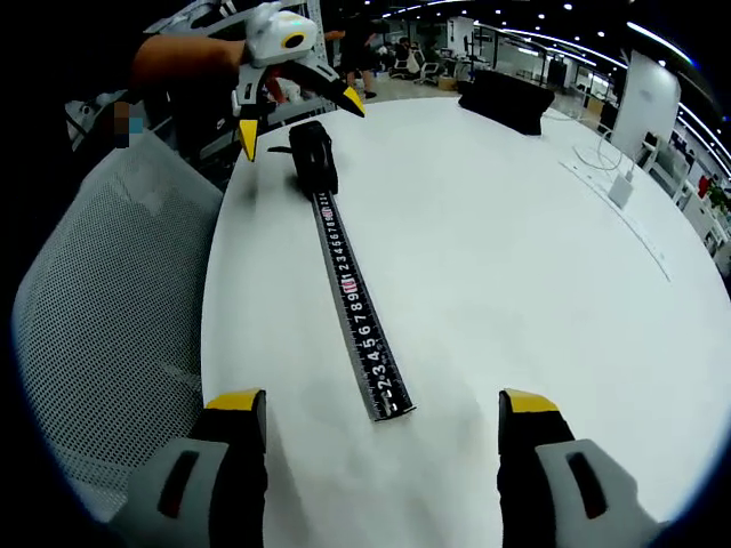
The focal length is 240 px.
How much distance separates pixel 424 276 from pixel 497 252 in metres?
0.08

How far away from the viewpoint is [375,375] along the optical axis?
0.469 ft

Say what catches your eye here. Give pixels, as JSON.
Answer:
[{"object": "grey mesh chair", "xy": [110, 298]}]

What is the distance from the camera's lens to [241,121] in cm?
18.7

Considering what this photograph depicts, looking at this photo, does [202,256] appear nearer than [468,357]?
No

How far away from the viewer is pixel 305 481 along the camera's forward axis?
0.373ft

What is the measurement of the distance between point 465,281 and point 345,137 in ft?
1.17

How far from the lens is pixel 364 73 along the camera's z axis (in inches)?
119.91

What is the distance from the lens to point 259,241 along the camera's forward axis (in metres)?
0.24

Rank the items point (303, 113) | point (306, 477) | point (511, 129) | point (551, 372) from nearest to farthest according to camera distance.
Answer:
point (306, 477), point (551, 372), point (511, 129), point (303, 113)

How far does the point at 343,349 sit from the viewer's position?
0.553 feet

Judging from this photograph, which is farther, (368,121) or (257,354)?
(368,121)

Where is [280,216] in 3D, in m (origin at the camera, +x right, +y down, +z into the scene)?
(-0.112, -0.076, 0.266)

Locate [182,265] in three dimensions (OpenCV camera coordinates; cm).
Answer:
(-23.6, -1.8, 22.9)

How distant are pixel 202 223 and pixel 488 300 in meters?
0.38

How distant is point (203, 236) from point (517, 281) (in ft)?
1.27

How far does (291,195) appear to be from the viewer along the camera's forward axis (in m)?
0.29

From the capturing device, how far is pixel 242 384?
0.16 m
